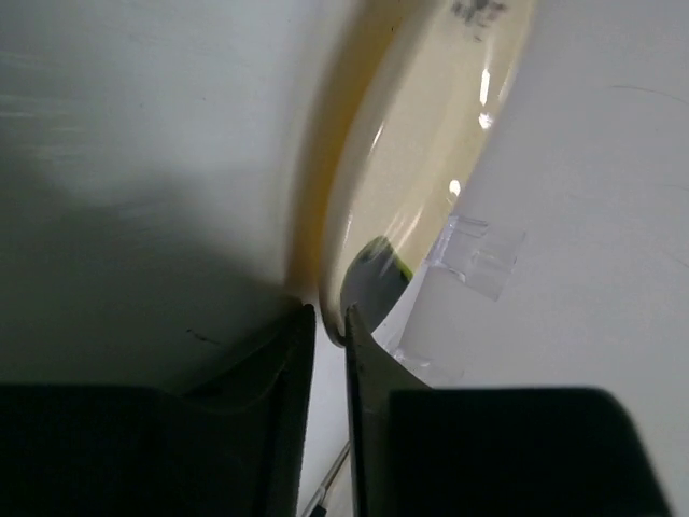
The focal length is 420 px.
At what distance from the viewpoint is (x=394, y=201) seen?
176 mm

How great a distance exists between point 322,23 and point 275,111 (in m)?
0.022

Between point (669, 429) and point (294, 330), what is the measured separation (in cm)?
48.1

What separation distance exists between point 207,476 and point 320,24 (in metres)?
0.084

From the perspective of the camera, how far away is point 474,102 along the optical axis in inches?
7.73

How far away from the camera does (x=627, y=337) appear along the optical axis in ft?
1.365

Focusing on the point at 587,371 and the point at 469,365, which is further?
the point at 469,365

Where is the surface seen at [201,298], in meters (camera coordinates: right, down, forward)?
(-0.030, 0.008, 0.087)

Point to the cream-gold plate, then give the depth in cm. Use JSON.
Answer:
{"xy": [420, 183], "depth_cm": 19.1}

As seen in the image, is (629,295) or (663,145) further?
(629,295)

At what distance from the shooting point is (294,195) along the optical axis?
0.346 feet

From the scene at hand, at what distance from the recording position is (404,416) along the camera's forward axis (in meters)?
0.033

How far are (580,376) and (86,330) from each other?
0.489 metres

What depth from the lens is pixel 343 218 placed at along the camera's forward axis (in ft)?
0.414

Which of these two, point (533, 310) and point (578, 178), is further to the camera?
point (533, 310)

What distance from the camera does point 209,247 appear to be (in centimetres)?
8.2

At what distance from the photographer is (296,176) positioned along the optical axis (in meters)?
0.102

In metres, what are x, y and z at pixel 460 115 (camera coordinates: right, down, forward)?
(0.053, -0.067, 0.194)
